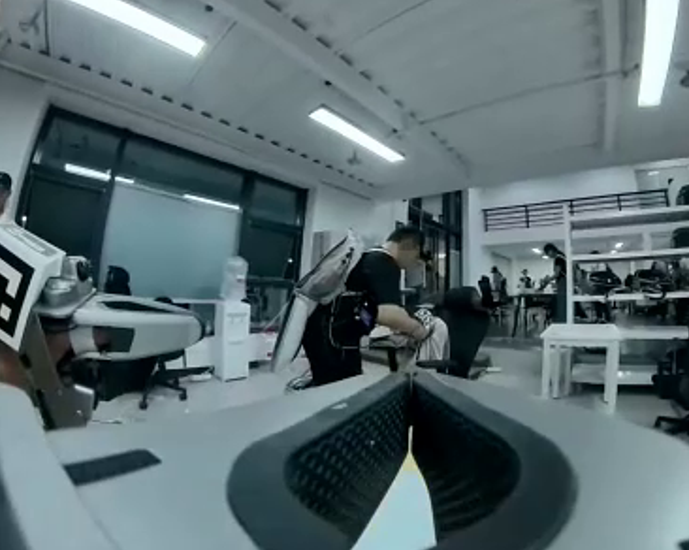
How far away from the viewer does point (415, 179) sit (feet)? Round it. 14
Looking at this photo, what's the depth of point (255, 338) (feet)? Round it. 12
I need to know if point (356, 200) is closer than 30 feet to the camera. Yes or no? Yes.
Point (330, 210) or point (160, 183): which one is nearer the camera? point (160, 183)
